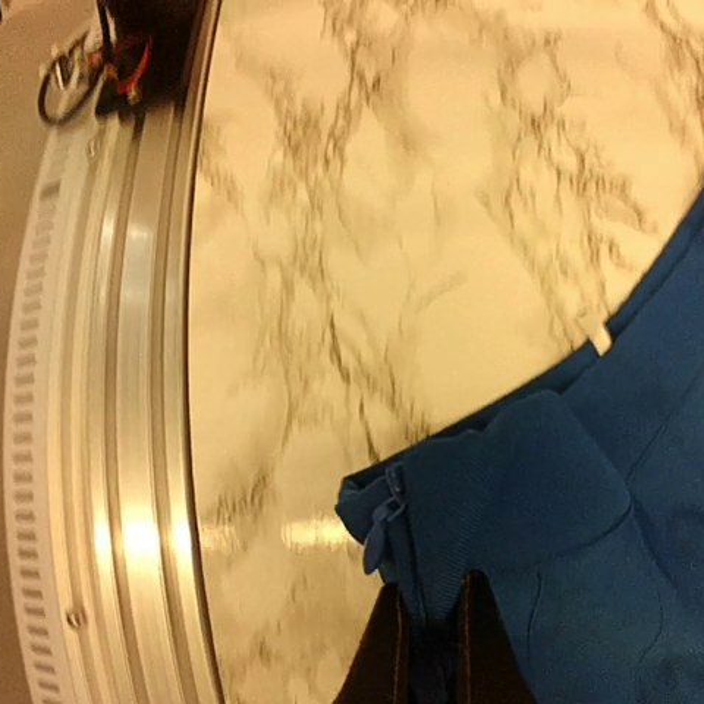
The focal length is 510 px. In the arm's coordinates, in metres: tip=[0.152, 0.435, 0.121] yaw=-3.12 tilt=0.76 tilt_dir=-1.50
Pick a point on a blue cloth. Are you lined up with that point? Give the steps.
Blue cloth: at (669, 506)
Where the gripper would land if lowered vertically: (428, 553)
Gap right in the image ≈ 0.102 m
Gap up in the image ≈ 0.013 m
Image right, in the arm's axes = (cos(yaw), sin(yaw)) = (cos(-3.12), sin(-3.12)) = (-1.000, -0.022)
Image up, in the arm's axes = (-sin(yaw), cos(yaw)) = (0.022, -1.000)
Move = gap right * image right + gap up * image up = 0.102 * (-1.000, -0.022) + 0.013 * (0.022, -1.000) = (-0.102, -0.015) m
Goal = tip + move = (0.152, 0.435) + (-0.102, -0.015) = (0.050, 0.420) m
Length of the move = sqrt((-0.102)^2 + (-0.015)^2) = 0.103 m
Lined up (within 0.02 m)? 0.103 >= 0.02, so no
